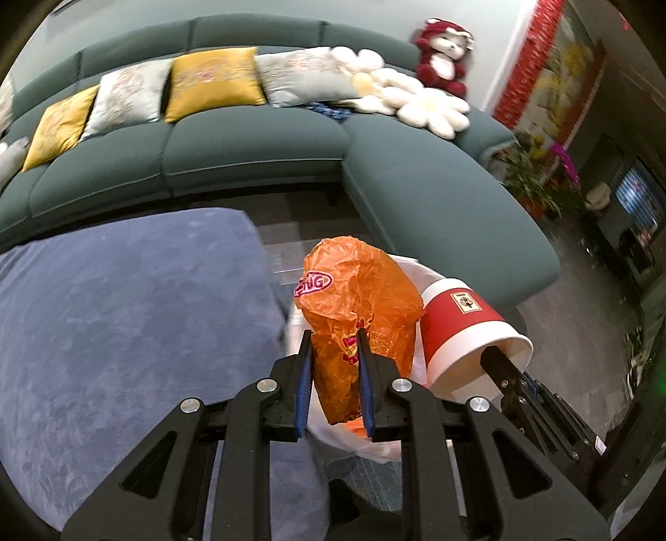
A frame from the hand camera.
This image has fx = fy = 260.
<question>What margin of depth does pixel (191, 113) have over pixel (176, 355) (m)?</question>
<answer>0.526</answer>
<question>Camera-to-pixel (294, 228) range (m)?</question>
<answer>1.079</answer>
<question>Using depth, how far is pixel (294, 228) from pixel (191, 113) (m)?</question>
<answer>0.694</answer>
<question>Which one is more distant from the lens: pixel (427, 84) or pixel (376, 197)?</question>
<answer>pixel (427, 84)</answer>
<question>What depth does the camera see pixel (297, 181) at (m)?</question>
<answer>0.985</answer>
